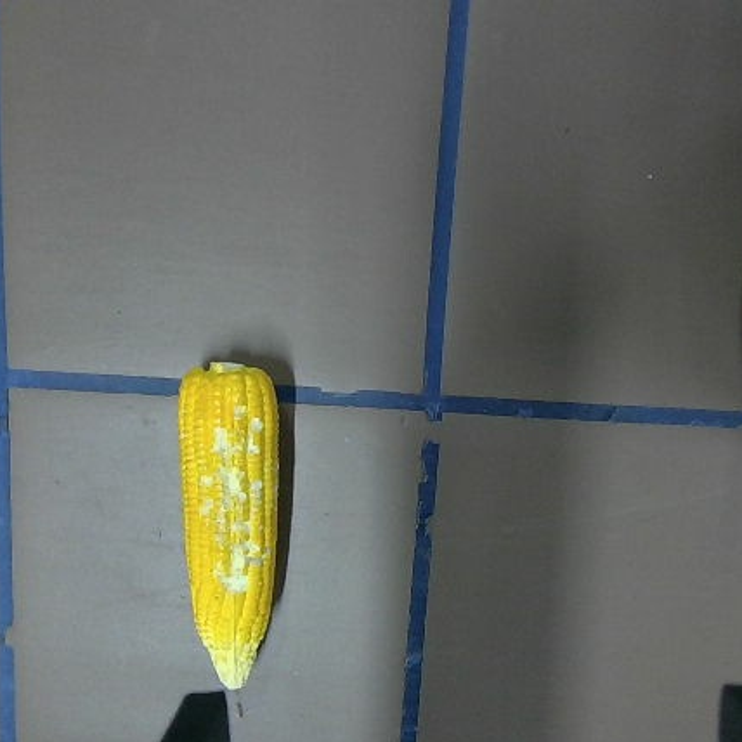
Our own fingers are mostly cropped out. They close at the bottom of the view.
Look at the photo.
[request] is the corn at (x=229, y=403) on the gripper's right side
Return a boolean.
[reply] false
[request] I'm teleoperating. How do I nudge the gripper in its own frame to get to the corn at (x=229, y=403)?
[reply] 102 mm to the left / 38 mm up / 245 mm forward
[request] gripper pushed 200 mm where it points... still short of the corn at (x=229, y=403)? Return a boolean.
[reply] true
